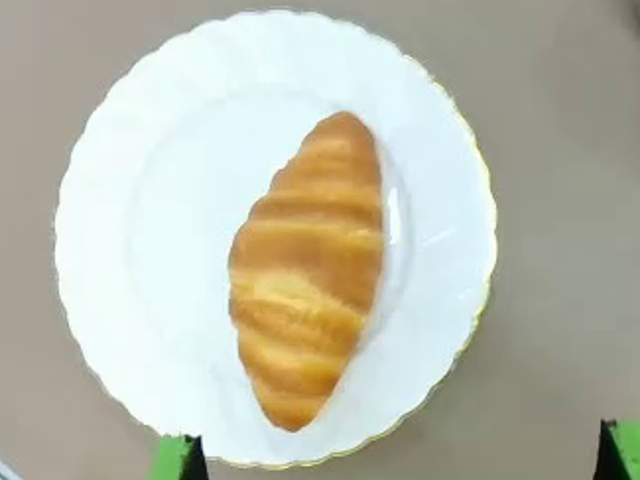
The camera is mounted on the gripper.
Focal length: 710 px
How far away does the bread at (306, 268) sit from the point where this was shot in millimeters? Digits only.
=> 300
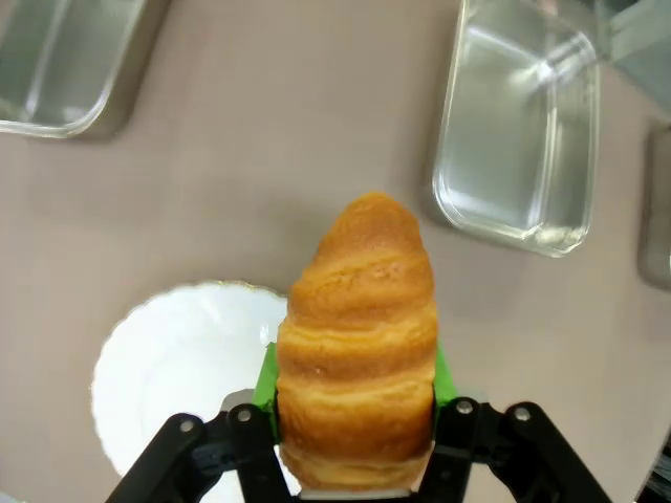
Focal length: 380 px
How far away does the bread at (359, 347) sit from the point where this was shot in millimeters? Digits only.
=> 103
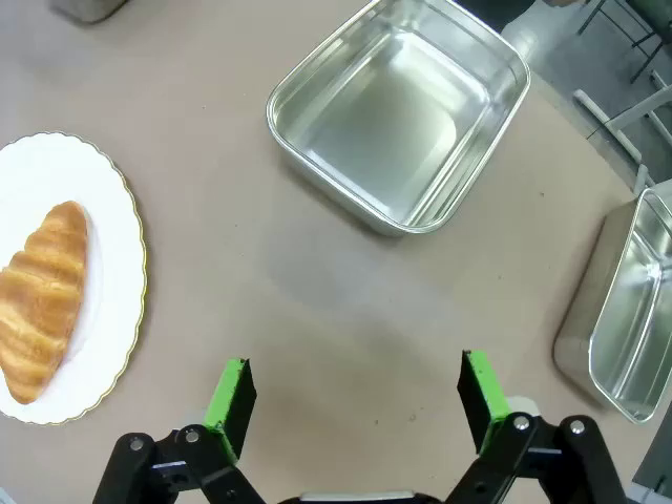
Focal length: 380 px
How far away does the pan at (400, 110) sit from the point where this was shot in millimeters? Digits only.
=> 275
